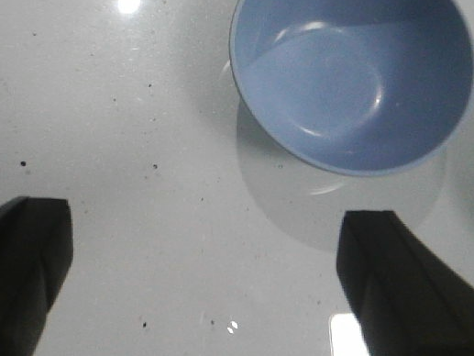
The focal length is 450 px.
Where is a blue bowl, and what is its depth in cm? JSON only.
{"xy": [350, 43], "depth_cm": 29.6}
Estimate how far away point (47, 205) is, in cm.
10.4
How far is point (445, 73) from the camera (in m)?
0.257
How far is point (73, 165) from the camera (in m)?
0.272
